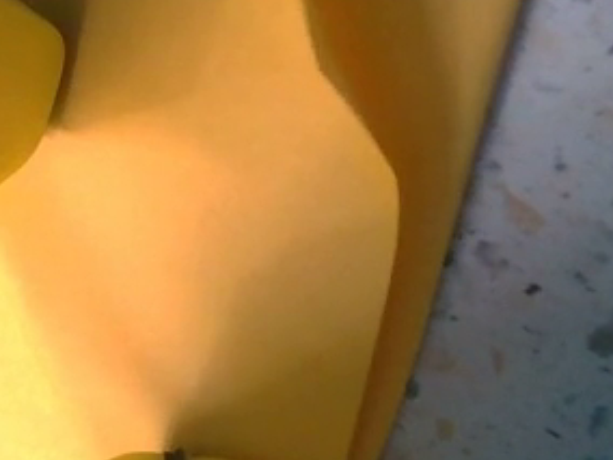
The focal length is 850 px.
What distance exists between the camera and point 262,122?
0.079 meters

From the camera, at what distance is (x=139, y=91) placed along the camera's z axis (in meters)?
0.084

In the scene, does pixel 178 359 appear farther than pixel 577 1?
Yes

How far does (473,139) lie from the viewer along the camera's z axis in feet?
0.238

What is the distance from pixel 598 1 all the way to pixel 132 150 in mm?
45

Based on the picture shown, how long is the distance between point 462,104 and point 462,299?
1.7 cm

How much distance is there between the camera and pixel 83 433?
98 mm

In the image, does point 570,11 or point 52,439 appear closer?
point 570,11

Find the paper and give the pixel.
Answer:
[208,199]

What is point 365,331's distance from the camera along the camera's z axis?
0.080 meters

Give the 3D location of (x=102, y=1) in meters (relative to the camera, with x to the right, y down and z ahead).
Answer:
(-0.021, -0.023, 0.084)

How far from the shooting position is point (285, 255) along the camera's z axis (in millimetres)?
81

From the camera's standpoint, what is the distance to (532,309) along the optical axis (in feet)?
0.246

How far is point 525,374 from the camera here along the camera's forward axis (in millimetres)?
77

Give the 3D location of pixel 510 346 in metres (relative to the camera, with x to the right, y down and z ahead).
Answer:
(0.017, 0.010, 0.076)

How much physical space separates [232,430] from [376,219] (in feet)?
0.093

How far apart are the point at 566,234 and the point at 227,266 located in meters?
0.031
